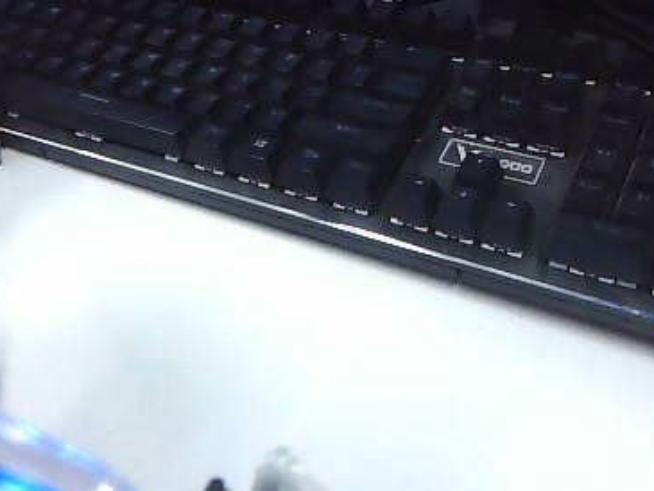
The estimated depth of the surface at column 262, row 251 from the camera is 362 mm.
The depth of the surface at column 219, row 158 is 356 mm.
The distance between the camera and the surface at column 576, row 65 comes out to 353 mm.
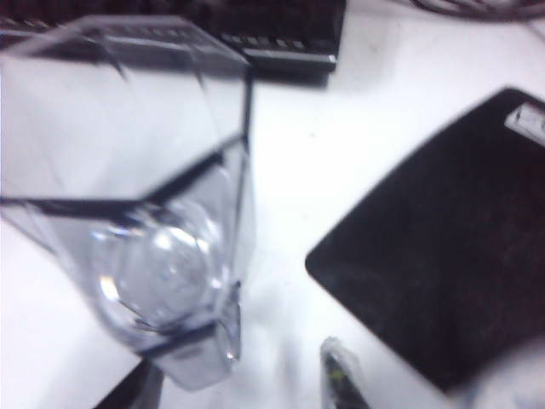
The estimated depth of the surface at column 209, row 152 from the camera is 226 mm.
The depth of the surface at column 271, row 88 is 262 mm.
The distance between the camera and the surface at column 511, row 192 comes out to 210 mm.
